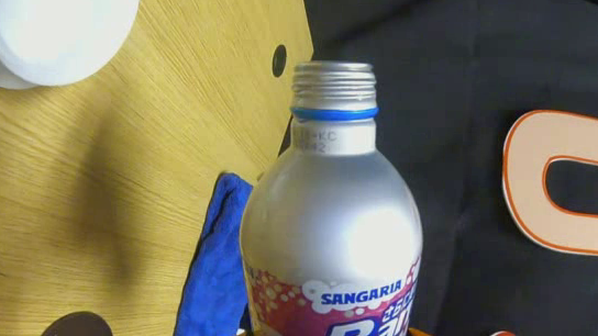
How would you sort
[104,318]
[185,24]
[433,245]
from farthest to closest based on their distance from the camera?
1. [433,245]
2. [185,24]
3. [104,318]

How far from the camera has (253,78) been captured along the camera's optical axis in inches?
17.25

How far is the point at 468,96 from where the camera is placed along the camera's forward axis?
48.4 centimetres

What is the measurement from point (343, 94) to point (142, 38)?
218 mm

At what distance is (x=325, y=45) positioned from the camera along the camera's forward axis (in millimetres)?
588

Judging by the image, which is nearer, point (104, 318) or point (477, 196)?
point (104, 318)

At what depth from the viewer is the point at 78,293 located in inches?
7.87

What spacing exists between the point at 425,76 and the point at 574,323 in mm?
468

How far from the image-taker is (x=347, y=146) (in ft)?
0.309

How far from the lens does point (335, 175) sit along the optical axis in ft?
0.300

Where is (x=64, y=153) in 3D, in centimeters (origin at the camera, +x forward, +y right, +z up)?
(18.6, -14.7, 1.2)

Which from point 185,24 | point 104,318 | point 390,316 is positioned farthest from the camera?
point 185,24

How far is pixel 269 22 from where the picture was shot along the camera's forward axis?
1.482 ft

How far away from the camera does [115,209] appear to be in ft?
0.786

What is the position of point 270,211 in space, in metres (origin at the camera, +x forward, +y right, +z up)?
(0.092, -0.007, -0.013)

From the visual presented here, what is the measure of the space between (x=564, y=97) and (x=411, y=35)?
0.927 feet

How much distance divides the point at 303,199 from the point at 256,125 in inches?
15.15

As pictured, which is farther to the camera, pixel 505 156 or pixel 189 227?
pixel 505 156

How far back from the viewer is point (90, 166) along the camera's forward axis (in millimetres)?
211

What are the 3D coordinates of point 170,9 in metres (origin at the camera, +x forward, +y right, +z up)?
(0.260, -0.111, 0.154)

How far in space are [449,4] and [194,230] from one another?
0.569m

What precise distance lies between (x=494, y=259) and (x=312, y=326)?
0.392 metres

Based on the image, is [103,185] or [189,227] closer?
[103,185]
